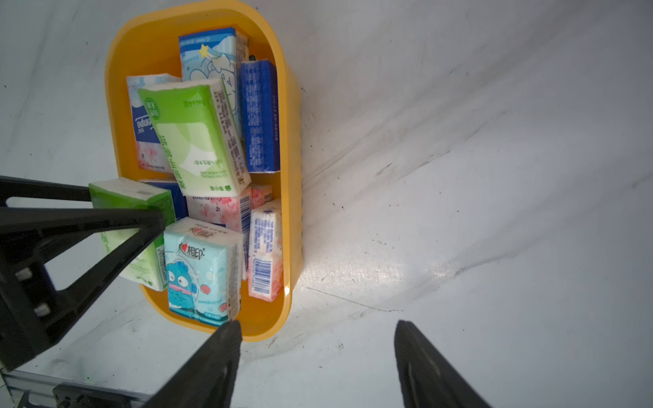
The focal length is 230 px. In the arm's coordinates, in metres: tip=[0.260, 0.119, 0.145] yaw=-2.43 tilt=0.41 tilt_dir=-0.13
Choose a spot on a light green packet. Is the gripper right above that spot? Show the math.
Light green packet: at (189, 111)
Where the gripper would land: (357, 237)
Error right in the image ≈ -0.096 m
Error up in the image ≈ 0.095 m
Image right, in the arm's axes = (cos(yaw), sin(yaw)) = (cos(-2.43), sin(-2.43)) = (-0.757, -0.653)
Image up, in the arm's axes = (-sin(yaw), cos(yaw)) = (0.653, -0.757)
Move = error right × image right + error up × image up = -0.096 × (-0.757, -0.653) + 0.095 × (0.653, -0.757) = (0.135, -0.009) m
Target = tip + move = (0.260, 0.119) + (0.135, -0.009) = (0.395, 0.110) m
Distance to move = √(0.135² + (-0.009)²) = 0.135 m
Lined up (within 0.02 m)? 0.135 ≥ 0.02, so no
